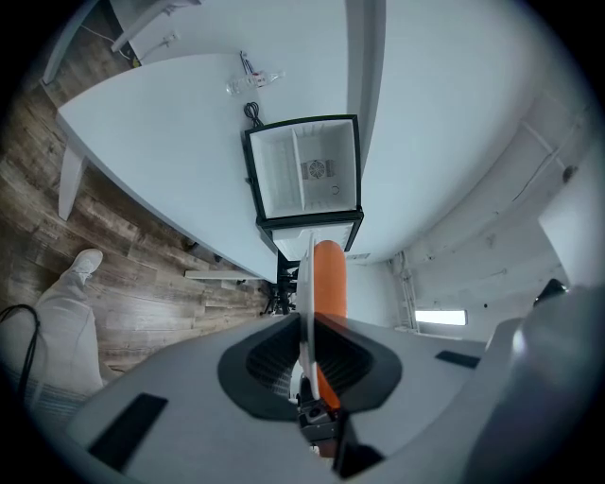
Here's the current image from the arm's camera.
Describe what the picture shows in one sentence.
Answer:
A gripper with an orange object at its jaws is in front of an open, box-like container with a white interior and dark rim on a white table.
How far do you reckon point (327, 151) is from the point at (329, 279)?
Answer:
Looks like 76.2cm.
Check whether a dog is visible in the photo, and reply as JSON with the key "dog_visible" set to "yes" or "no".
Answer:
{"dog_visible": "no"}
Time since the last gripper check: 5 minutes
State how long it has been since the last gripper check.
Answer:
5 minutes
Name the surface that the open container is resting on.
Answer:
a white table
